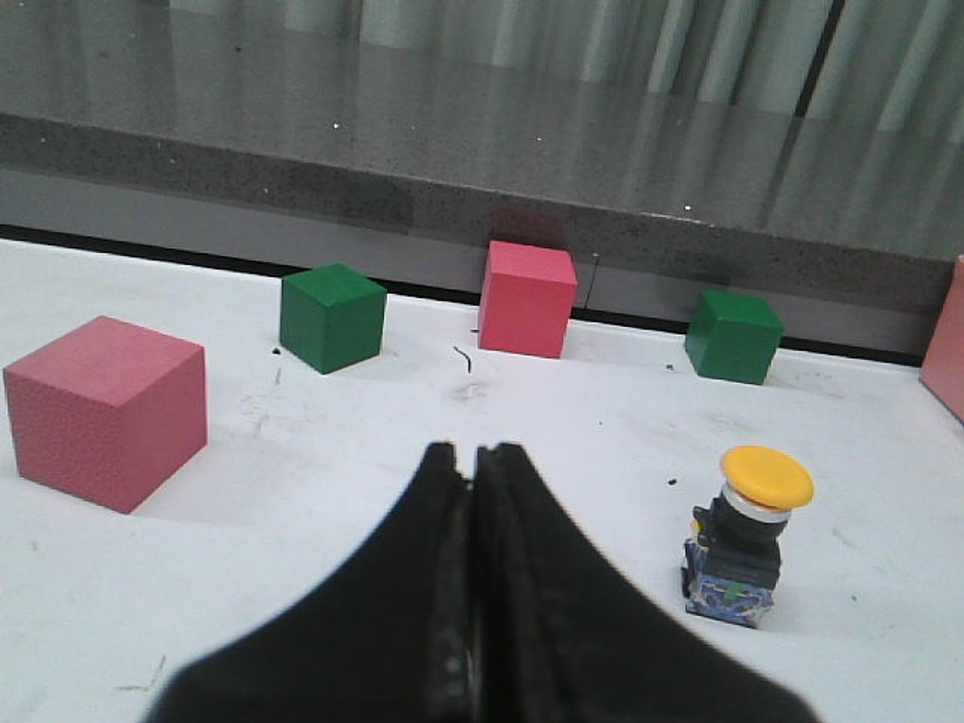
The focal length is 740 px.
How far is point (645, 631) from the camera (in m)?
0.069
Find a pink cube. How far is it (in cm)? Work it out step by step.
Position in the image: (106, 402)
Edge pixels: (77, 495), (130, 323)
Span in pixels = √((130 - 77)² + (495 - 323)²) = 180 px
Real span ≈ 8.2 cm
Distance from the camera = focal length × real span / span in pixels = 740 × 8.2 / 180 = 33.7 cm
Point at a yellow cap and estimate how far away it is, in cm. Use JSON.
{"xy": [764, 475], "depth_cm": 31.0}
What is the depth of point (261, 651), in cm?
6.2
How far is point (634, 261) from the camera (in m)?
0.565
